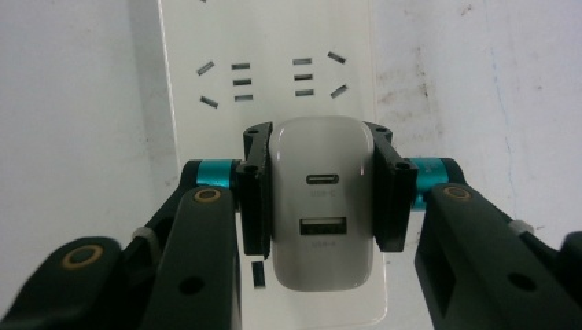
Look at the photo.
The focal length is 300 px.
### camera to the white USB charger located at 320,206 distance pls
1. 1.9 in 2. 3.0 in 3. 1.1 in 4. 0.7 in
2

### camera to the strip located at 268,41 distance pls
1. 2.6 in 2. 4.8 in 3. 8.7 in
2

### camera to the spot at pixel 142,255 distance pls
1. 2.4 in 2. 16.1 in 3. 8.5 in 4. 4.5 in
1

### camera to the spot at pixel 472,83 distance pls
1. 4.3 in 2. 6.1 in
2

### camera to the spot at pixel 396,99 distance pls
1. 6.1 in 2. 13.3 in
1

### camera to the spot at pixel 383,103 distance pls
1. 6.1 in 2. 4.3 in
1

